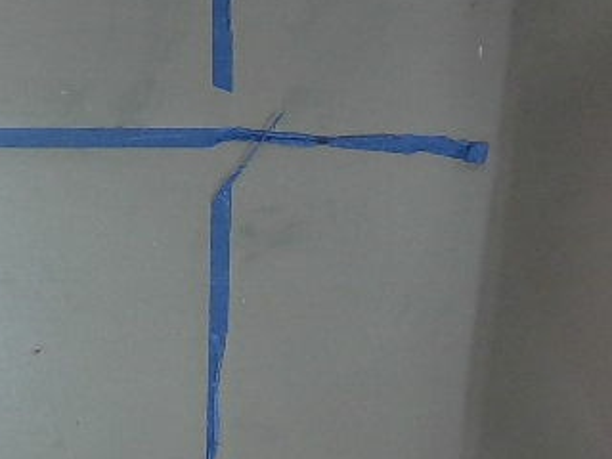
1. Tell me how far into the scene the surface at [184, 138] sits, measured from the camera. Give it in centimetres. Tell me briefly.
The surface at [184, 138] is at a depth of 43.0 cm.
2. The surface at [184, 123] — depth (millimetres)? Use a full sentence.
The estimated depth of the surface at [184, 123] from the camera is 428 mm.
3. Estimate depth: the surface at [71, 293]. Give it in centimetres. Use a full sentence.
The z-distance from the camera to the surface at [71, 293] is 43.5 cm.
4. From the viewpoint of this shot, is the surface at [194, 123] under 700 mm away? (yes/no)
yes
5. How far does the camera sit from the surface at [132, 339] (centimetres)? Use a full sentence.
In this image, the depth of the surface at [132, 339] is roughly 44.5 cm.
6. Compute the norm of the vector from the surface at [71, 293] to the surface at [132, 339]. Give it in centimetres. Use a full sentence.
A straight line from the surface at [71, 293] to the surface at [132, 339] would be 3.9 cm long.
